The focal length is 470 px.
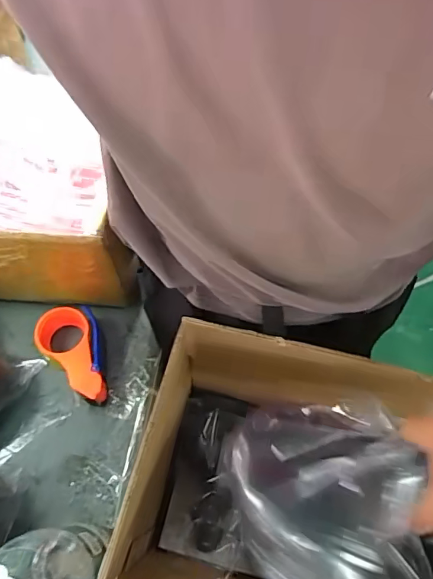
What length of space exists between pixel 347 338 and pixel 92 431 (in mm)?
427

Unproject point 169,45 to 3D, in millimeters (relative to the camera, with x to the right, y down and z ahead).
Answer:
(-23, -116, 227)

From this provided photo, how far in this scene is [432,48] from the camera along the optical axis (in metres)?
0.188

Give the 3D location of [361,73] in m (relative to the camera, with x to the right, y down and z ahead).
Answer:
(0.061, -0.091, 0.203)

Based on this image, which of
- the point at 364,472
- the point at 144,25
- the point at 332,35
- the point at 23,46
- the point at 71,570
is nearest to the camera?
the point at 332,35

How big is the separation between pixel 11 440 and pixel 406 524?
52.7 centimetres

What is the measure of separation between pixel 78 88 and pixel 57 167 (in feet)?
1.764

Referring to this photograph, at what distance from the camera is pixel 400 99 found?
0.210 meters

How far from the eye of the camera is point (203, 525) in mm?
730

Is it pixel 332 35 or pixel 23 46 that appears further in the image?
pixel 23 46

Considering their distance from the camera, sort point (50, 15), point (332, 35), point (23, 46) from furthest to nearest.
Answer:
point (23, 46) → point (50, 15) → point (332, 35)

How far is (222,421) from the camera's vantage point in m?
0.806

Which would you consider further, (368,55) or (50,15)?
(50,15)

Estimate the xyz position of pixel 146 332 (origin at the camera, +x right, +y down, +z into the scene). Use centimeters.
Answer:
(-11.5, 7.1, 77.0)

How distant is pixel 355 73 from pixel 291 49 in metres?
0.030

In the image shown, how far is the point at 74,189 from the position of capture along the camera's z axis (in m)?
0.770

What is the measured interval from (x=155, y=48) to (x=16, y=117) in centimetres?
68.7

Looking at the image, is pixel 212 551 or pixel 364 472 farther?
pixel 212 551

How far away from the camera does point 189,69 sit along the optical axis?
23.4 centimetres

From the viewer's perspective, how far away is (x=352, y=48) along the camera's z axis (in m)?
0.195

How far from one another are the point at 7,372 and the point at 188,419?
12.98 inches

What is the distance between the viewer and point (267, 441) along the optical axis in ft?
1.527

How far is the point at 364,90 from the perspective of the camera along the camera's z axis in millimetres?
210
